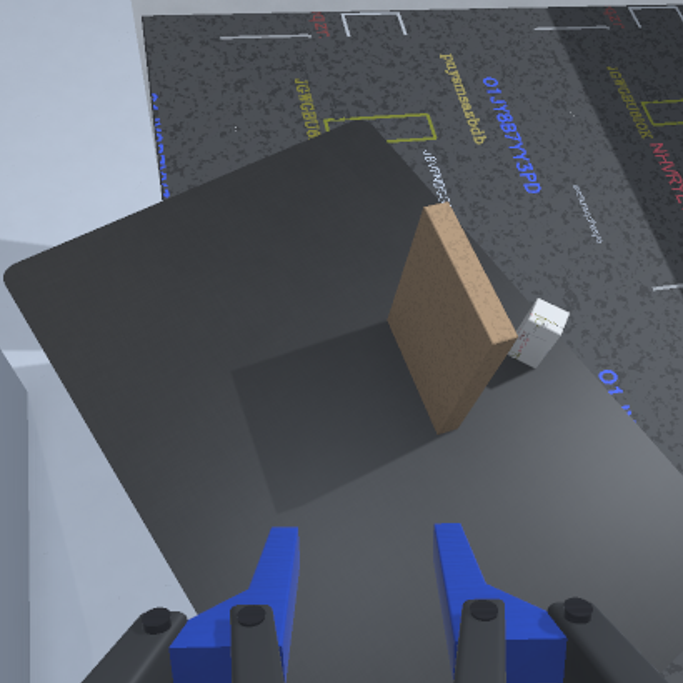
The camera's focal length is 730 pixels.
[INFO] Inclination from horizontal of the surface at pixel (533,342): 90 deg
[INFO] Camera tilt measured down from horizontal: 61 deg
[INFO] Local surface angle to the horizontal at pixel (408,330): 90 deg
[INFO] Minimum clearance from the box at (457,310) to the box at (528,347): 0.07 m
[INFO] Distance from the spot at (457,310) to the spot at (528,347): 0.14 m
